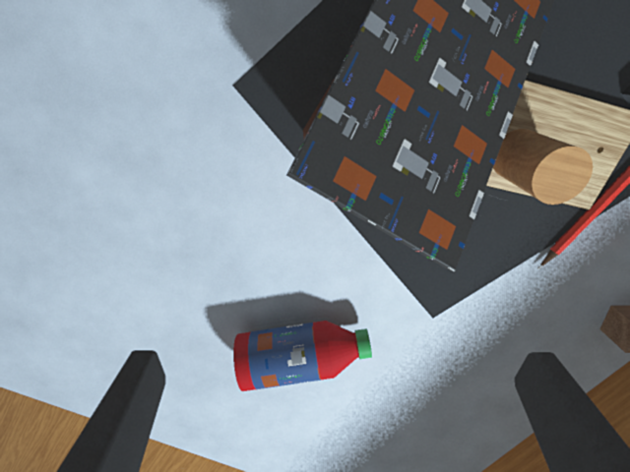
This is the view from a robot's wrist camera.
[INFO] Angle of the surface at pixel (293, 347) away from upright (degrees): 34
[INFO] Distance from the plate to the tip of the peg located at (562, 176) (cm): 6.3
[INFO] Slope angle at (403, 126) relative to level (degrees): 34
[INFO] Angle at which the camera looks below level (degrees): 63
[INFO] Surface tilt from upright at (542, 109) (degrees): 90
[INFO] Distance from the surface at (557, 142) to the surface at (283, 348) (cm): 29.2
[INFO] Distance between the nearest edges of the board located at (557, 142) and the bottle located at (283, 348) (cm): 17.8
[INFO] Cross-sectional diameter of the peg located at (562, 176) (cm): 4.4
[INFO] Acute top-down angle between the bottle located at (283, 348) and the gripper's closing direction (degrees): 9
